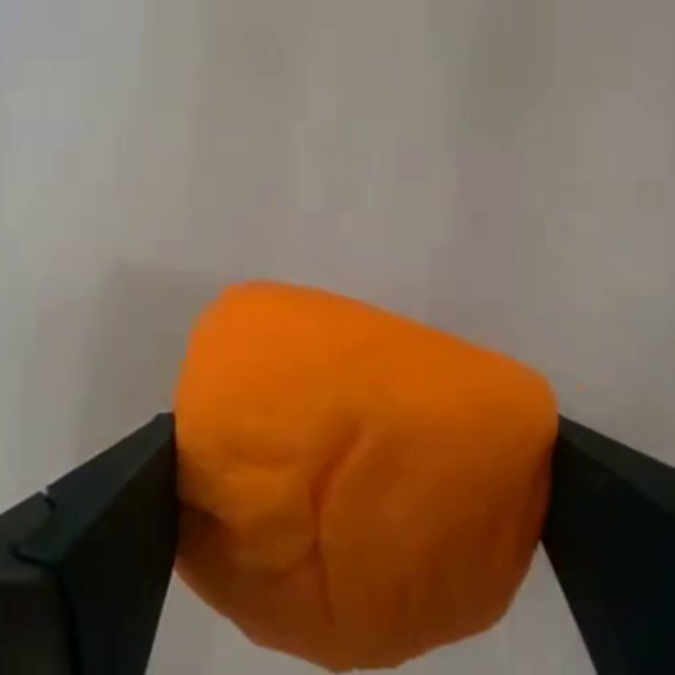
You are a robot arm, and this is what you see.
To bring the jaws onto the orange vertically in the wrist view, the gripper should travel 13 mm up.
